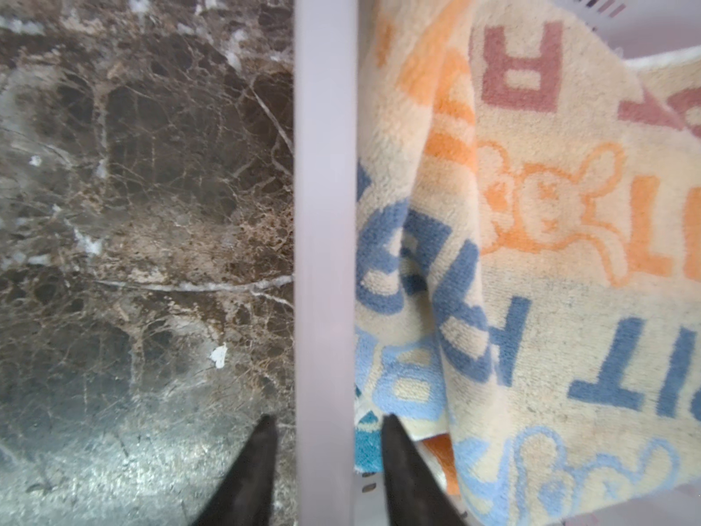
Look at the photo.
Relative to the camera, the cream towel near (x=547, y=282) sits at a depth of 139 mm.
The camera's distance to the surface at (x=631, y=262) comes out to 138 mm.
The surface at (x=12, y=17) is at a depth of 112 mm.
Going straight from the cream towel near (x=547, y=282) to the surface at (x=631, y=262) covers 35 mm.
